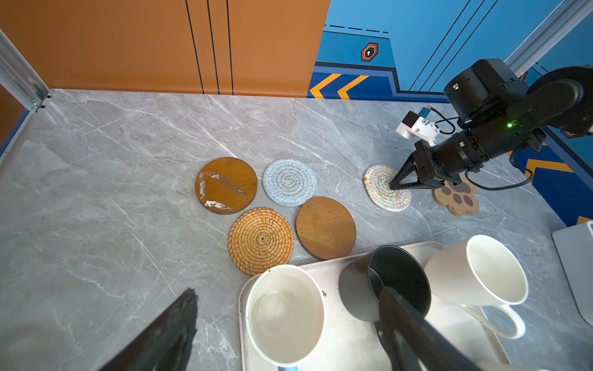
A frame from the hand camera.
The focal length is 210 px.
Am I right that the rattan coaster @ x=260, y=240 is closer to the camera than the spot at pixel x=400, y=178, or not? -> Yes
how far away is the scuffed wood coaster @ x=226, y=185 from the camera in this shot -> Around 376mm
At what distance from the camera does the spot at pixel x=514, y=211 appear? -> Around 477mm
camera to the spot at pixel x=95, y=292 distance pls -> Around 277mm
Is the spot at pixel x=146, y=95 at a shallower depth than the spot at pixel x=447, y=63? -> Yes
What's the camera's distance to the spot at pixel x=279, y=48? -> Around 477mm
